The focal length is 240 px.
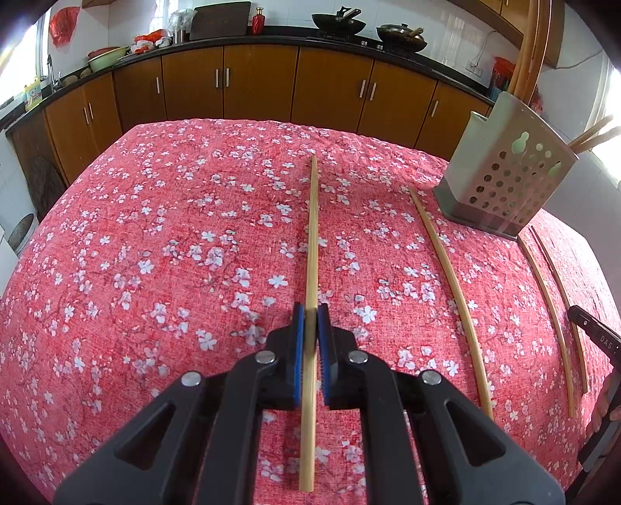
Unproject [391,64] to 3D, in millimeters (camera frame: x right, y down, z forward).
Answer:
(411, -944, 862)

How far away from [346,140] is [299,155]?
0.077 metres

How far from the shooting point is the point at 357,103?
1059 mm

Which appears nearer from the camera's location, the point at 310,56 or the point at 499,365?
the point at 499,365

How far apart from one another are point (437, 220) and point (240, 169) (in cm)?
19.3

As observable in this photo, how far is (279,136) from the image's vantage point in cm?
25.7

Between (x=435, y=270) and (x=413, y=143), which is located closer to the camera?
(x=435, y=270)

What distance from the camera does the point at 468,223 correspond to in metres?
0.206

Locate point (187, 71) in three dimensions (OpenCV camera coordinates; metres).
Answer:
(-0.638, -0.949, 0.849)

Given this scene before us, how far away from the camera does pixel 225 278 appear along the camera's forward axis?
0.135 m

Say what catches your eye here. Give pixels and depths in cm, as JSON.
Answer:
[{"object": "long pale bamboo chopstick", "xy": [311, 249], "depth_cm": 15.5}]

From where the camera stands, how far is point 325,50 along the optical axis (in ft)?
2.721

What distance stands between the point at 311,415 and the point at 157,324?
0.308 feet

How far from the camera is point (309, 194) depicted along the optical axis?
195 millimetres

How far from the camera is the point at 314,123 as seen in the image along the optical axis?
1.162 m

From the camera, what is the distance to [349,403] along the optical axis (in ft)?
0.203

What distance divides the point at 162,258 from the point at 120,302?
0.042 m

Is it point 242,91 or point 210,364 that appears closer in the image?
point 210,364
